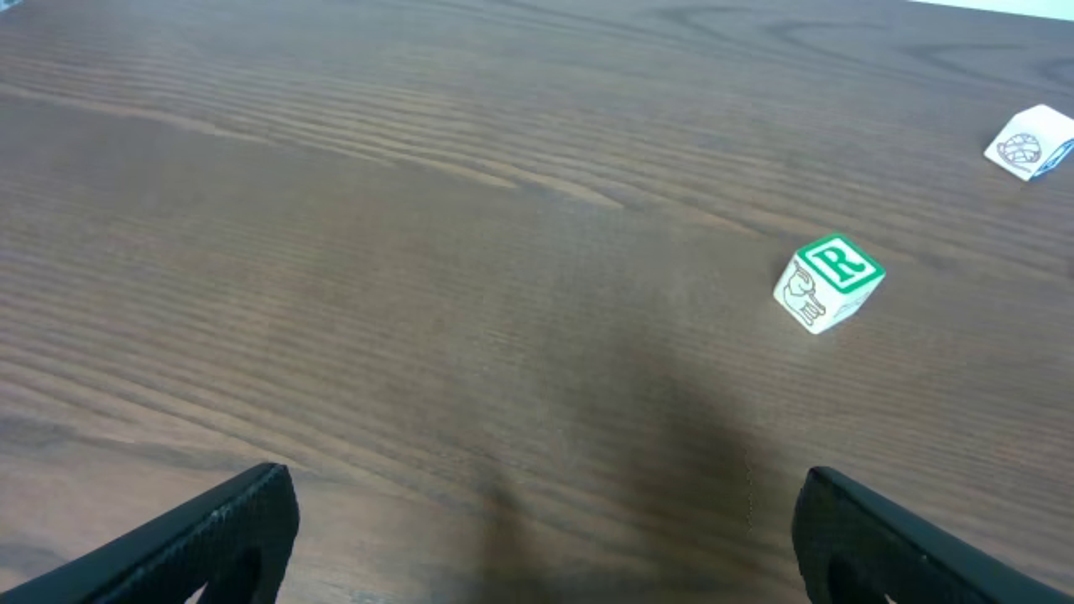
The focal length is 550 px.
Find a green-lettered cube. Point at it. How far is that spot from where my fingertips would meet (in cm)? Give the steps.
Where the fingertips would meet: pixel (536, 495), depth: about 9.5 cm
Green-lettered cube: pixel (831, 284), depth: about 23.6 cm
Ahead = object depth - fingertip depth = 23.6 - 9.5 = 14.1 cm
Right of the fingertips: about 12.7 cm
Down from the fingertips: about -4.2 cm
Straight-line distance = sqrt(ahead^2 + right^2 + down^2) = sqrt(14.1^2 + 12.7^2 + (-4.2)^2) = 19.4 cm
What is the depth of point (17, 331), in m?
0.244
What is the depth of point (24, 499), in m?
0.200
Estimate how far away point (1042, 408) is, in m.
0.235
